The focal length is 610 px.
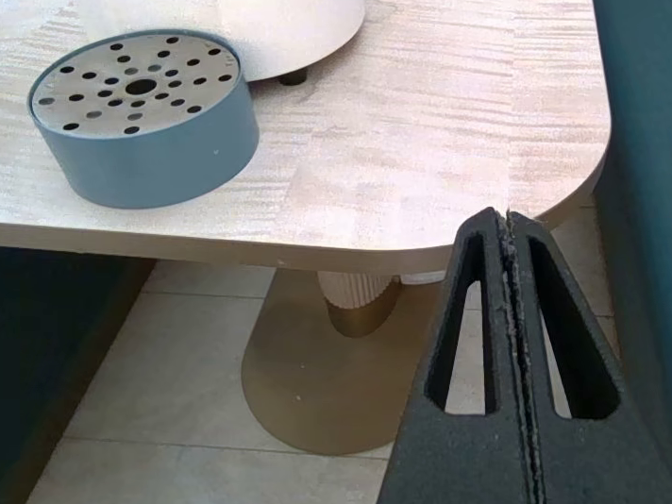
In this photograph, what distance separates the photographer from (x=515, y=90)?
38.0cm

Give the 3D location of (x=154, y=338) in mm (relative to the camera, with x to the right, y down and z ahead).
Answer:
(-326, 159, 1188)

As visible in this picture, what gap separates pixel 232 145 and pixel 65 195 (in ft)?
0.316

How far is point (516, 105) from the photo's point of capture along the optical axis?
1.211ft

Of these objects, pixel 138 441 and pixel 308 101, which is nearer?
pixel 308 101

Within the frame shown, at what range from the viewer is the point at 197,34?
40.6 centimetres

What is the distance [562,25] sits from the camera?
0.417 meters

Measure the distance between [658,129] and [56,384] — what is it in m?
0.967

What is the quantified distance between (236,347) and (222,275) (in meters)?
0.192

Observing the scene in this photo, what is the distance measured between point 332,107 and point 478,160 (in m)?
0.117

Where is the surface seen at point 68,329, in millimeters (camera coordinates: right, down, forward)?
(-417, 124, 1050)

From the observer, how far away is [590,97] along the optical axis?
358mm

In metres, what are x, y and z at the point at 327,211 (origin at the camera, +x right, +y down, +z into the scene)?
(-0.004, -0.022, 0.335)

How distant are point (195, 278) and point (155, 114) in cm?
97.0

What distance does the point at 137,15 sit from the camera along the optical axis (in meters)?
0.411

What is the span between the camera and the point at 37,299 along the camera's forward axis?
97.8cm

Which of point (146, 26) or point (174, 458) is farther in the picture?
point (174, 458)

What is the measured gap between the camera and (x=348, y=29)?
456 mm

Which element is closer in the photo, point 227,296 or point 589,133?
point 589,133

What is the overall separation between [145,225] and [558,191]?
0.737 feet

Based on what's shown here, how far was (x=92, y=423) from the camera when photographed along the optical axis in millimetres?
1086
